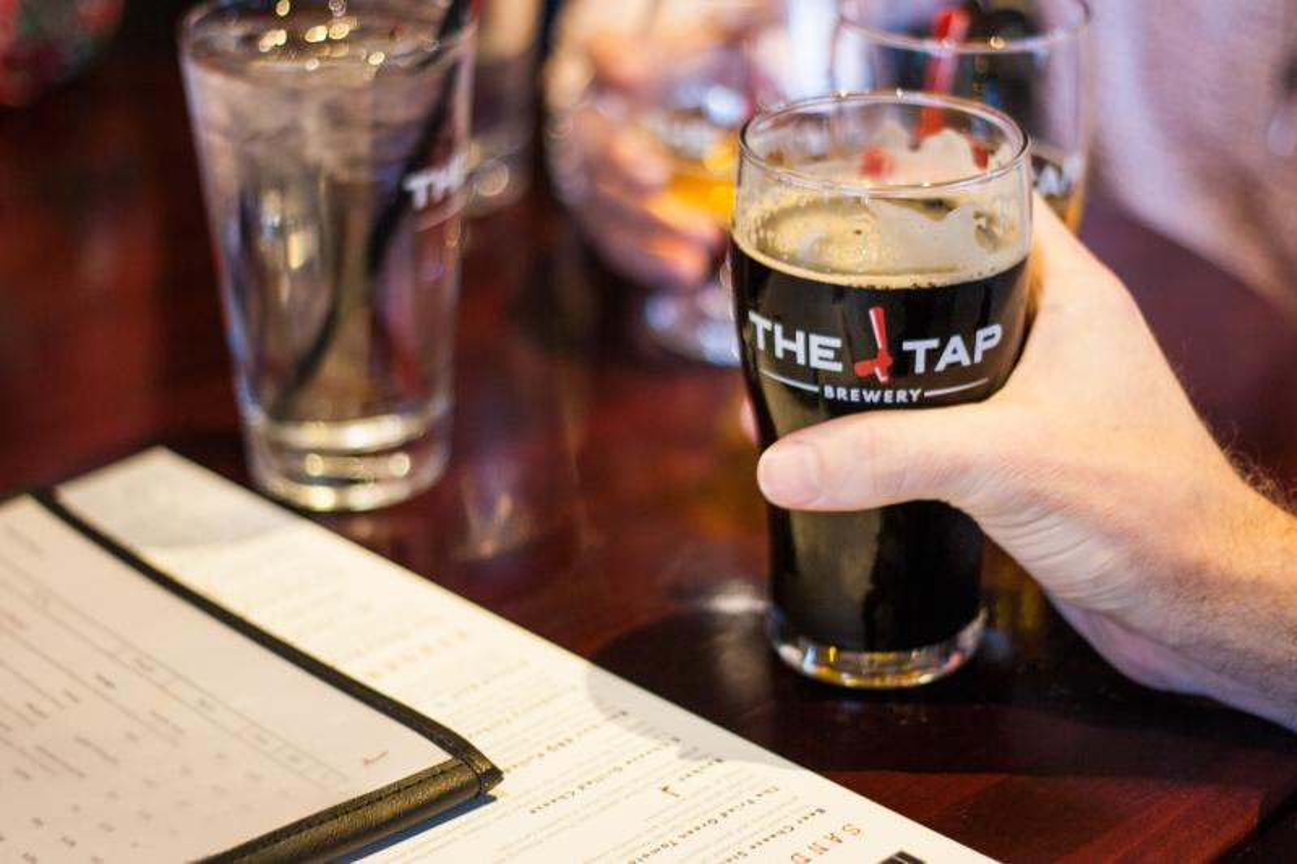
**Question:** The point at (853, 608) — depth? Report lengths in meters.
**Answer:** 0.703 m

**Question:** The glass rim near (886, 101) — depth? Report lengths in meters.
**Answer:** 0.719 m

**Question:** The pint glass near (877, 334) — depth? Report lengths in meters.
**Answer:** 0.658 m

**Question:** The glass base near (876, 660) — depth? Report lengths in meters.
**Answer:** 0.706 m

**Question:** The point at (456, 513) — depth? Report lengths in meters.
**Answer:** 0.805 m

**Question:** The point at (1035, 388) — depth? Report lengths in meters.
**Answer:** 0.684 m

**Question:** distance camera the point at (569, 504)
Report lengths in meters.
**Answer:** 0.812 m

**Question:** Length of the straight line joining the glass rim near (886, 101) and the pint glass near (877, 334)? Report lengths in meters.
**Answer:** 0.092 m

